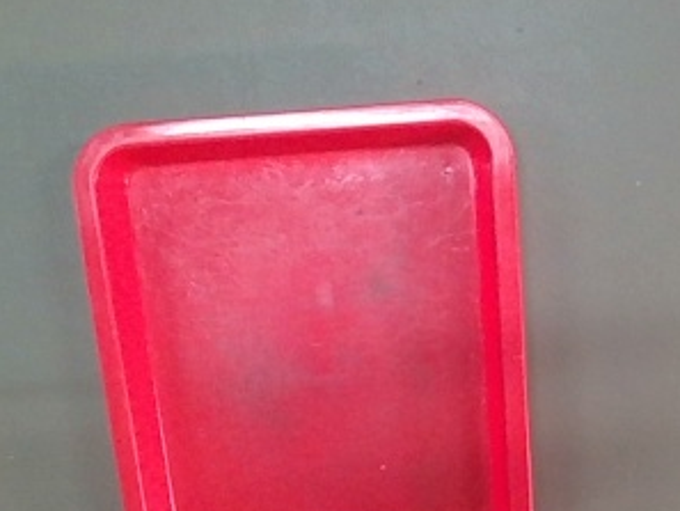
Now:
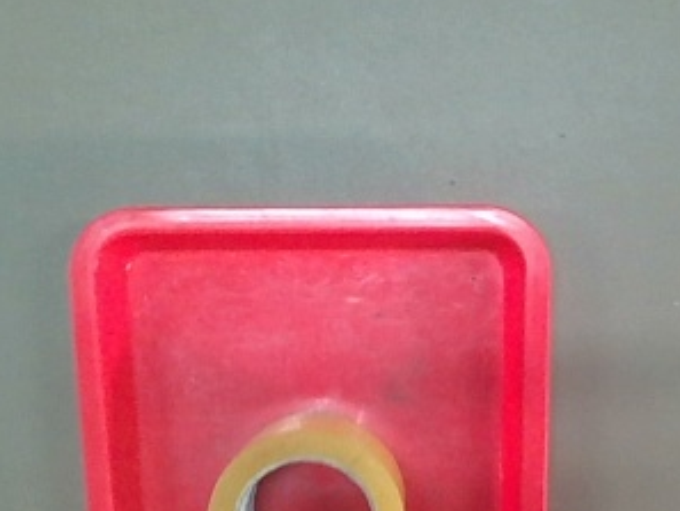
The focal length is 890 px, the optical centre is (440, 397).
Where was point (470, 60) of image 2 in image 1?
out of view
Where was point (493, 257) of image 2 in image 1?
[462, 151]
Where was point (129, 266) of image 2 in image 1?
[127, 181]
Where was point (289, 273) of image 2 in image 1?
[275, 178]
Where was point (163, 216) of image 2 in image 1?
[155, 130]
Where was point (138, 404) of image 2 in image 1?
[146, 310]
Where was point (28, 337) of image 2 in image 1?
[41, 255]
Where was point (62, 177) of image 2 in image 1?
[59, 102]
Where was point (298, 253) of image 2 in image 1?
[282, 158]
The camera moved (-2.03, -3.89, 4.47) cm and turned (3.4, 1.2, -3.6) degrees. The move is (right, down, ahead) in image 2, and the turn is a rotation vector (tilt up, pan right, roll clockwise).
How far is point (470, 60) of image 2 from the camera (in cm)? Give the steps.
Match in image 1: out of view, so can't triangulate
Depth by eye ~ 49.6 cm
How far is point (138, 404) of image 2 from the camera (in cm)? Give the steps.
Match in image 1: (146, 310)
Lens distortion: small
With the camera's turn undone = (146, 310) rotated by (-3.4, -1.2, 3.6) degrees = (131, 344)
Parallax in y = 344 - 404 = -60 px
Pixels from centre = 344 - 397 = -53 px
Depth = (focal length * move down - pixels from centre * move ahead) / parallax = (890 * (-3.89) - (-53) * 4.47) / (-60) = (-3462.1 - (-236.91)) / (-60) = -3225.19 / (-60) = 53.8 cm
